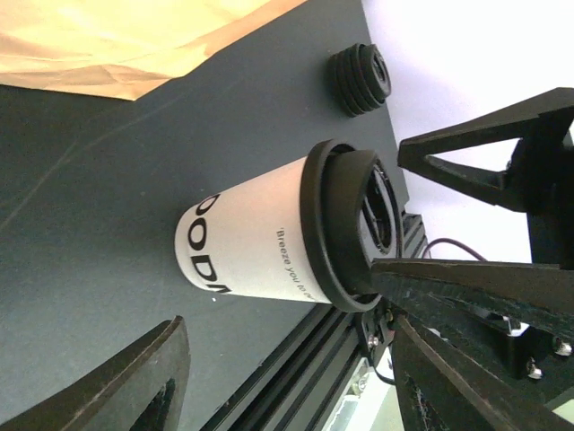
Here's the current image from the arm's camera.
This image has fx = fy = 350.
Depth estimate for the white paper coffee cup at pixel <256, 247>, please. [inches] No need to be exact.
7 in
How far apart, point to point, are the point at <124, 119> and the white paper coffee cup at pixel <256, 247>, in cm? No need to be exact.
11 cm
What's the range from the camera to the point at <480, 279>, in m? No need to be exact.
0.12 m
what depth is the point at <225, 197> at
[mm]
202 mm
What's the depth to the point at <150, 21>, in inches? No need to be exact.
5 in
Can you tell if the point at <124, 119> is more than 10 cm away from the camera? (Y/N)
Y
